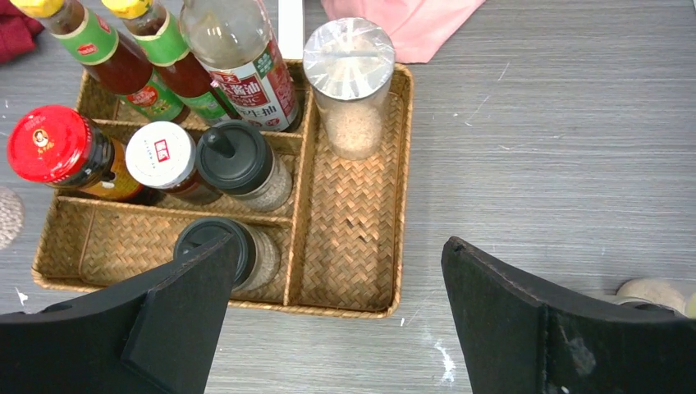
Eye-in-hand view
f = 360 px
The scene depth at the wicker tray at 353,213 is 393 mm.
Seen from the camera, of pixel 570,300 and pixel 479,58 the further one is pixel 479,58.
Of pixel 407,313 and pixel 344,80, the more remote from the camera is pixel 407,313.
The z-distance from the camera to pixel 545,186 is 389 mm.
The depth of pixel 492,186 is 392 mm.
From the viewpoint of this photo, pixel 449,355 is 360 mm away.
The wicker tray at 353,213 and pixel 449,355 are 176 mm apart.
